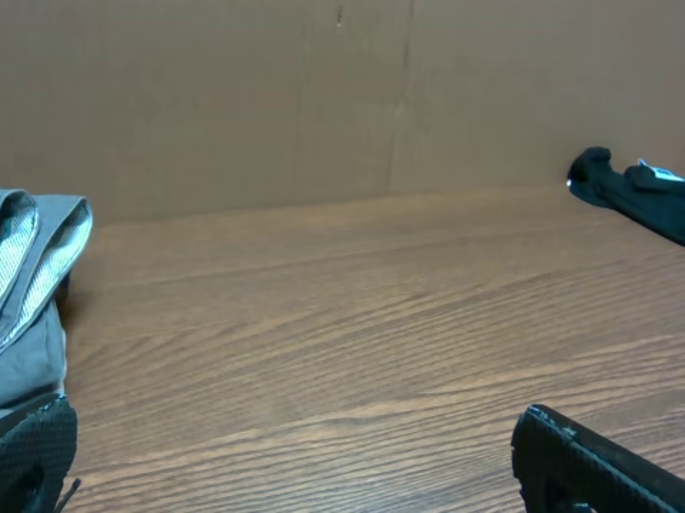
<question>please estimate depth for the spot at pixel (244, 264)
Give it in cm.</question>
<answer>49.5 cm</answer>
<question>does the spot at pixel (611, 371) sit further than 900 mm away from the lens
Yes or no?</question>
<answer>no</answer>
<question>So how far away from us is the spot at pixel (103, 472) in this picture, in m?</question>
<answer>0.263 m</answer>
